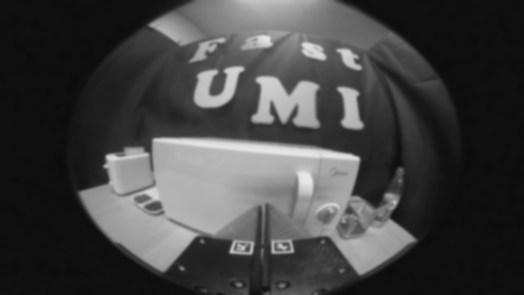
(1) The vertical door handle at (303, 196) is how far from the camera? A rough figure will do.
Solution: 16 cm
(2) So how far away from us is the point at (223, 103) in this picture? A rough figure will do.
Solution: 63 cm
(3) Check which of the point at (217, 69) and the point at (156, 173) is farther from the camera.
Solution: the point at (217, 69)
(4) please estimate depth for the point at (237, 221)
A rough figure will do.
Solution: 10 cm
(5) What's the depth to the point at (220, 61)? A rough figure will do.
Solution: 64 cm
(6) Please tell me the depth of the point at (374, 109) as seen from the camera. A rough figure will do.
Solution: 57 cm
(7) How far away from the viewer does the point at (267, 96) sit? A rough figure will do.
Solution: 61 cm
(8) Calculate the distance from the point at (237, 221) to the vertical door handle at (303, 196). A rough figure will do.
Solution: 9 cm
